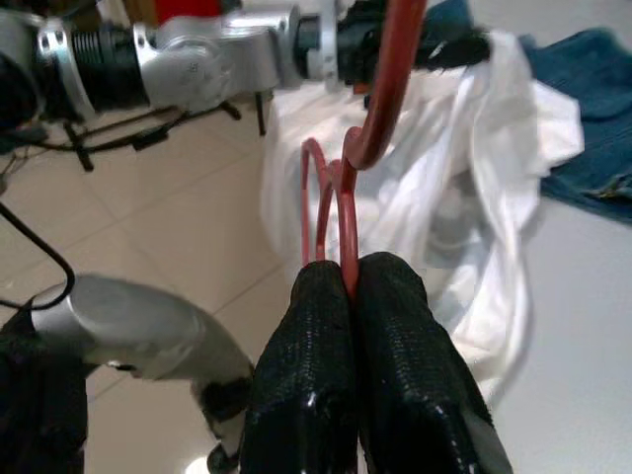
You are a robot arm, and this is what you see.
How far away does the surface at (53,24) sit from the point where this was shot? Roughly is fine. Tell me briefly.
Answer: The camera sees the surface at (53,24) at a depth of 0.25 meters.
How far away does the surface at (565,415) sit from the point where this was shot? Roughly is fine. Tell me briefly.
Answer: The camera sees the surface at (565,415) at a depth of 0.22 meters.
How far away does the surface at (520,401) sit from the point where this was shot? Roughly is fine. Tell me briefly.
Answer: The camera sees the surface at (520,401) at a depth of 0.22 meters.
